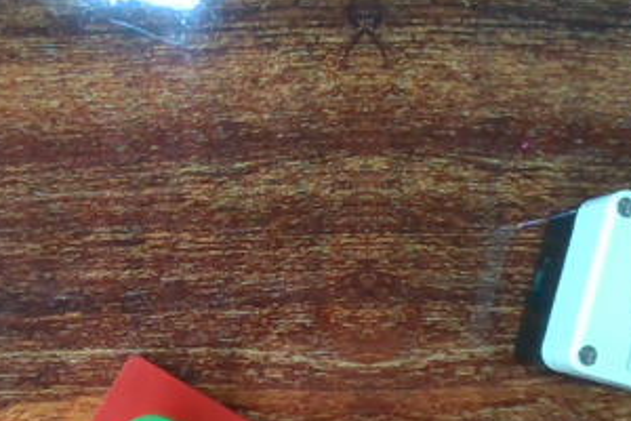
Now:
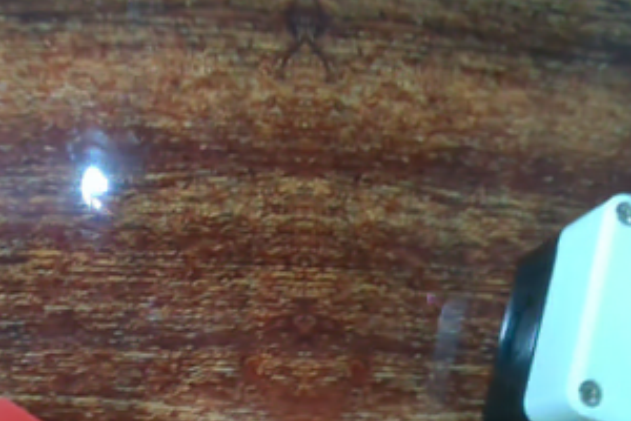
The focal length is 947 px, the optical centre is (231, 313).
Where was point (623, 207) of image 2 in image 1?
[624, 201]
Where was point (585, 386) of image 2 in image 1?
[584, 350]
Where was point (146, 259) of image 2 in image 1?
[238, 235]
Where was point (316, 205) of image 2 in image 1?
[376, 179]
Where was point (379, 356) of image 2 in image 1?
[429, 304]
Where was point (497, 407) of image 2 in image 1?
[524, 344]
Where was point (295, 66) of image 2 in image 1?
[357, 56]
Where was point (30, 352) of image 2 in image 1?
[153, 315]
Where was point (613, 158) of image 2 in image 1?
out of view
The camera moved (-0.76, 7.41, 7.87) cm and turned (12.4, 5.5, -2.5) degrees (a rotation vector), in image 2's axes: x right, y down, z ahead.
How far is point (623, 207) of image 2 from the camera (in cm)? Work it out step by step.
Same point in image 1: (624, 201)
Lens distortion: small
Without the rotation = (624, 201) rotated by (-12.4, -5.5, 2.5) degrees = (521, 422)
Disparity in y = 422 - 207 = 215 px
Pixels from centre = 422 - 313 = 109 px
Depth = (focal length * move down - pixels from centre * move ahead) / disparity = (947 * 7.41 - 109 * 7.87) / 215 = (7017.27 - 857.83) / 215 = 6159.44 / 215 = 28.6 cm
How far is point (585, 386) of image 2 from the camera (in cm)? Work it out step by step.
Same point in image 1: (584, 350)
Lens distortion: small
Without the rotation = (584, 350) rotated by (-12.4, -5.5, 2.5) degrees = (487, 570)
Disparity in y = 570 - 386 = 184 px
Pixels from centre = 570 - 313 = 257 px
Depth = (focal length * move down - pixels from centre * move ahead) / disparity = (947 * 7.41 - 257 * 7.87) / 184 = (7017.27 - 2022.59) / 184 = 4994.68 / 184 = 27.1 cm
